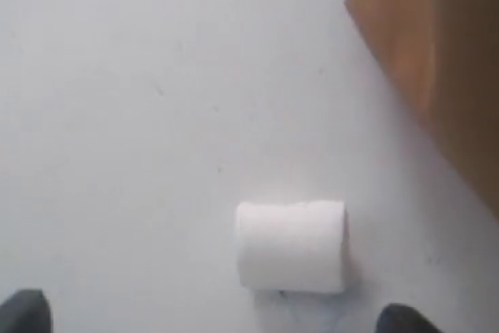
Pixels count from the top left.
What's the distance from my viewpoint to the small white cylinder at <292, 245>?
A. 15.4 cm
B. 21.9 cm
A. 15.4 cm
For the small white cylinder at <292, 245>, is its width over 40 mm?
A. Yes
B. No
B. No
